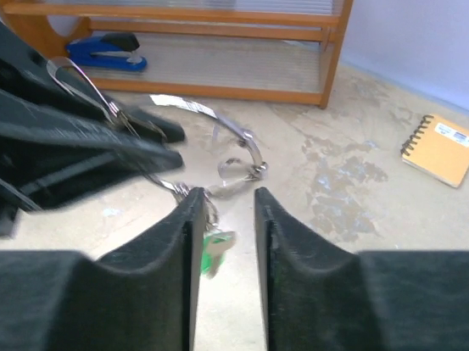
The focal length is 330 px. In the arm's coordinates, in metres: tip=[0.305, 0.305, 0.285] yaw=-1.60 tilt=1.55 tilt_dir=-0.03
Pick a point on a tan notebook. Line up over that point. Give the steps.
Tan notebook: at (442, 149)
Going straight down, the gripper lands at: (244, 324)
Gap right in the picture ≈ 0.290 m
Gap up in the picture ≈ 0.221 m
Picture right, in the arm's axes = (cos(yaw), sin(yaw)) = (cos(-1.60), sin(-1.60)) = (-0.029, -1.000)
Picture up, in the arm's axes = (-sin(yaw), cos(yaw)) = (1.000, -0.029)
Move = gap right × picture right + gap up × picture up = 0.290 × (-0.029, -1.000) + 0.221 × (1.000, -0.029) = (0.213, -0.296) m
Goal = tip + move = (0.305, 0.305) + (0.213, -0.296) = (0.518, 0.009) m
Distance to move = √(0.213² + (-0.296)²) = 0.365 m
Lined up to begin with (within 0.02 m)? 0.365 ≥ 0.02, so no
